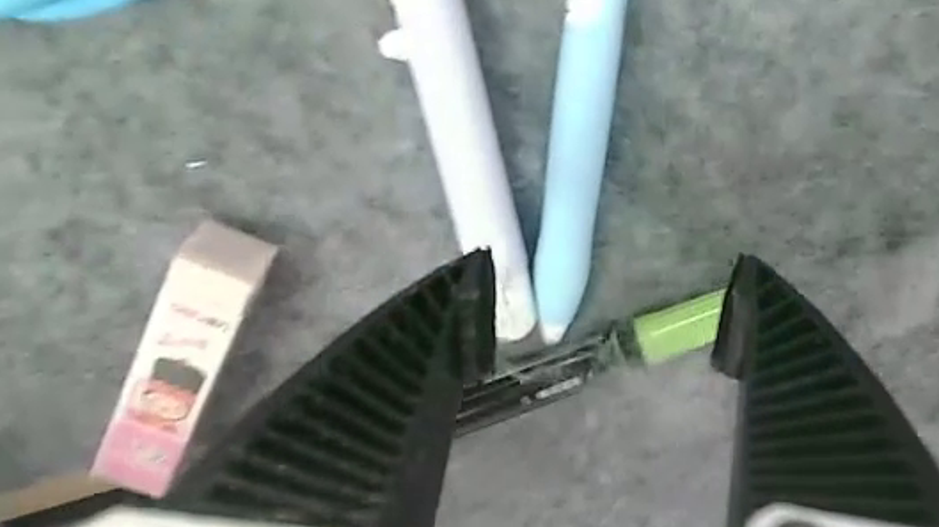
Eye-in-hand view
How broad is the pink eraser at pixel 173,352? Measure in m. Number only.
0.016
How far are the cream pen at pixel 423,29 and the green-tipped pen at pixel 675,329 from each other? Measure in m. Number only.
0.081
Work out how long the pink eraser at pixel 173,352 is. Measure in m. Number only.
0.059
The green-tipped pen at pixel 675,329 and the cream pen at pixel 423,29: which of them is farther from the lens?
green-tipped pen
What's the depth of the pink eraser at pixel 173,352 in this frame? Measure in m. Number only.
0.156
